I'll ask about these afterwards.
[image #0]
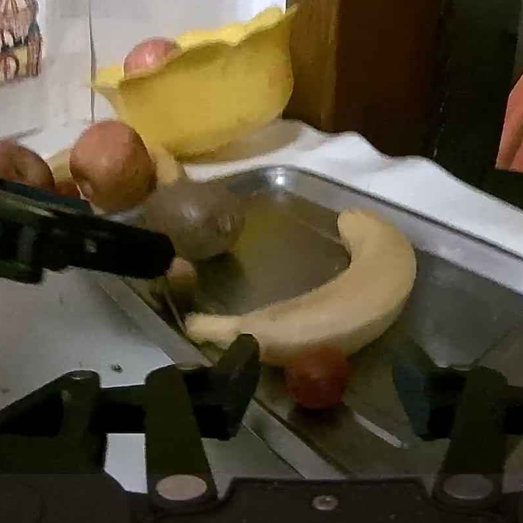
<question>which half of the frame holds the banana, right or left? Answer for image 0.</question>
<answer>right</answer>
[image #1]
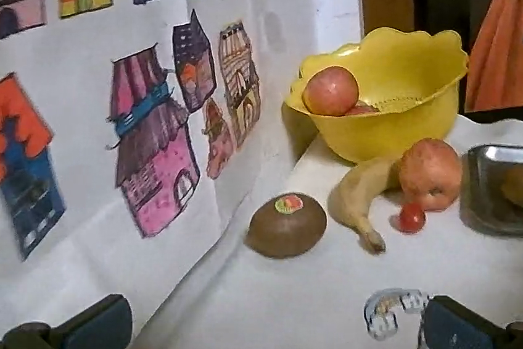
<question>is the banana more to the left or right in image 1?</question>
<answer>right</answer>
